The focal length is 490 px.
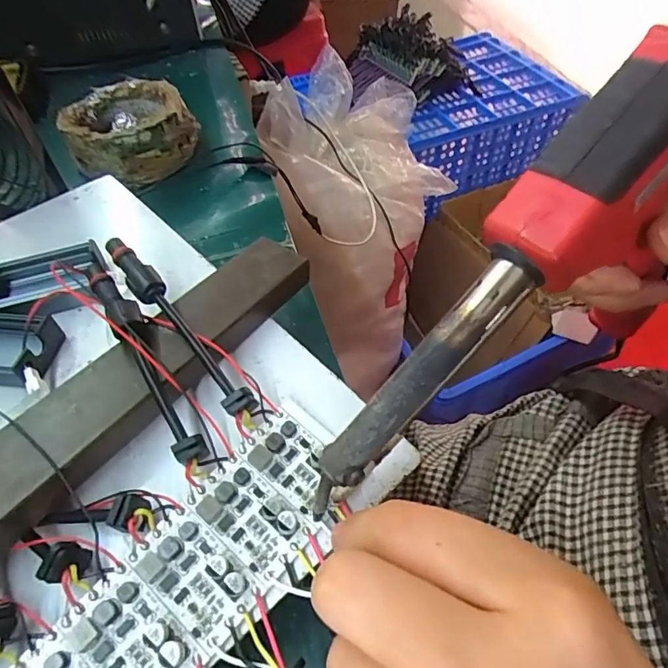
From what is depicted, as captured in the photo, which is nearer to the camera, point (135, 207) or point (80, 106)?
point (135, 207)

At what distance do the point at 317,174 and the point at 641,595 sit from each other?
0.513m

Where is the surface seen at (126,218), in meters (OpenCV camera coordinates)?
(-0.117, -0.065, 0.275)

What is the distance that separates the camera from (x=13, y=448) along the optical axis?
0.164m

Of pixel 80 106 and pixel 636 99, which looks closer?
pixel 636 99

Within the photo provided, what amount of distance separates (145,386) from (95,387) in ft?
0.059

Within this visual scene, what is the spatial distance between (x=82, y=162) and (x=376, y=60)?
0.862m

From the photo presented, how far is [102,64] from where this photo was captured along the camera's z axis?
1.482 feet

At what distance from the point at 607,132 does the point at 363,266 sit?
548mm

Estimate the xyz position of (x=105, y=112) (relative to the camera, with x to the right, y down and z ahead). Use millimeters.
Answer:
(-170, -165, 365)

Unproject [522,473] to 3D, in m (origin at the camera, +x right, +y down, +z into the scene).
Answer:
(0.123, 0.091, 0.321)

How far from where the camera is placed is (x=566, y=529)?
0.275m

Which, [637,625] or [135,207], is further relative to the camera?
[135,207]

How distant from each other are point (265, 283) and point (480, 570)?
148 mm

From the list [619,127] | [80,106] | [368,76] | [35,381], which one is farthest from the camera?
[368,76]

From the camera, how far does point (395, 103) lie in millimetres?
725

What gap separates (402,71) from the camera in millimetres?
967

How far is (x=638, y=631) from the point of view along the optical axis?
0.213 metres

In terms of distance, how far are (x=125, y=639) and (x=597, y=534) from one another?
231 mm

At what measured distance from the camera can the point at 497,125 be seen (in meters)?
0.996

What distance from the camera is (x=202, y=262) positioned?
9.90 inches

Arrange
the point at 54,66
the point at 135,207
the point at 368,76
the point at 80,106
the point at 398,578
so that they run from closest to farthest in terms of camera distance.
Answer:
the point at 398,578, the point at 135,207, the point at 80,106, the point at 54,66, the point at 368,76

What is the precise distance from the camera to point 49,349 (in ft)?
0.692
